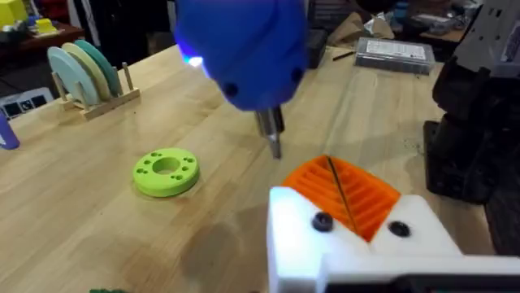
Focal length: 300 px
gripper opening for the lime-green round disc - 8.6 centimetres
